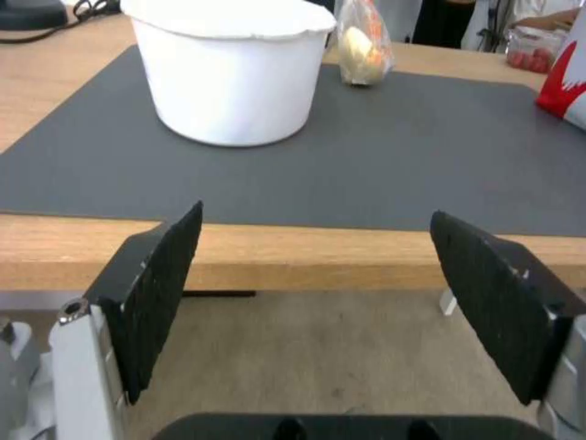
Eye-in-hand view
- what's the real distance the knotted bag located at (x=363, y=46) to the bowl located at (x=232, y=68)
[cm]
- 27.3 centimeters
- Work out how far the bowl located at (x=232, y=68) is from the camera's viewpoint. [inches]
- 10.3 inches
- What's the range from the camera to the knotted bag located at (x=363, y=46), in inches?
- 17.9 inches
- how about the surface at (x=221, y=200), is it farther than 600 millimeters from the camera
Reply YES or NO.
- NO
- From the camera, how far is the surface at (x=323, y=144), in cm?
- 34.5 centimeters
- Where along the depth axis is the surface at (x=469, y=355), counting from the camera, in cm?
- 115.1 centimeters
